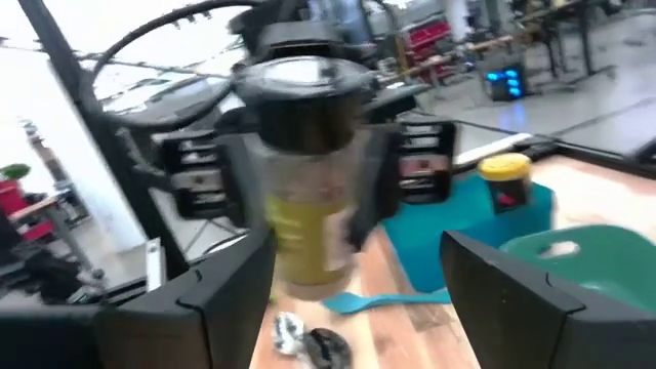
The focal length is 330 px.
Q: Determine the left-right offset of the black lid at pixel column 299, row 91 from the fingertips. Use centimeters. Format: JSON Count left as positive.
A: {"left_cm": 1.9}
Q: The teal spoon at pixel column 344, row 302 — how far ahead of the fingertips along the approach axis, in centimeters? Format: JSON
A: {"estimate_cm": 23.4}
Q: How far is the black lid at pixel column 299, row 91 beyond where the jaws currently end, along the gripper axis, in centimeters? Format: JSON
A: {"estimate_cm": 1.2}
